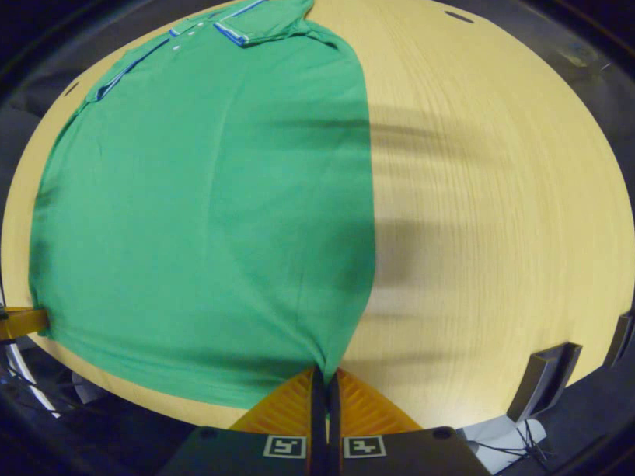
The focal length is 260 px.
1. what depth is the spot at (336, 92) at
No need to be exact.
6 in
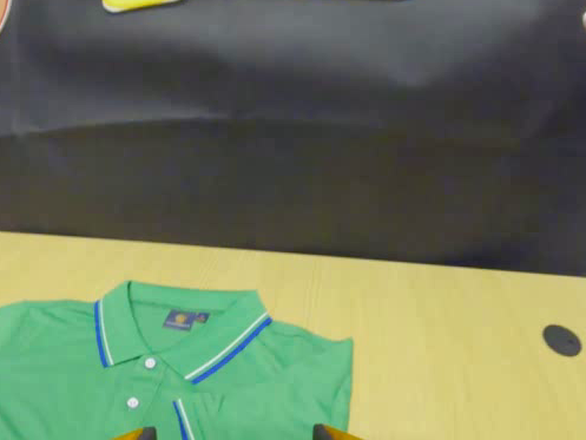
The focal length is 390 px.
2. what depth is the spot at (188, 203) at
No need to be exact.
18 in
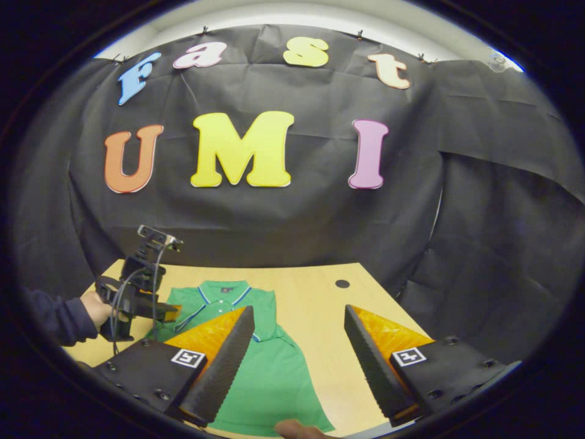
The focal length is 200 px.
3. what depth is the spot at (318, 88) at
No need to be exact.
24 in
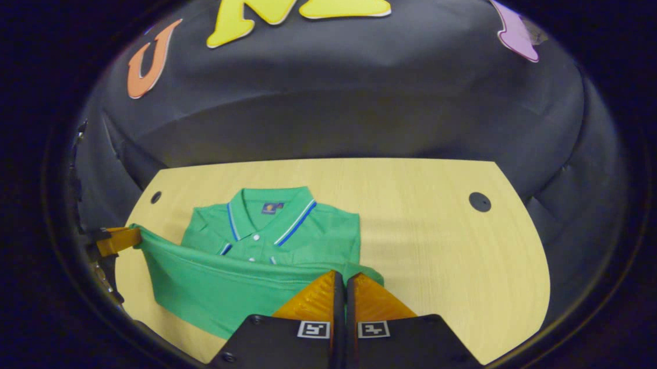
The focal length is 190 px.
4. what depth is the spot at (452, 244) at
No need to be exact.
9 in
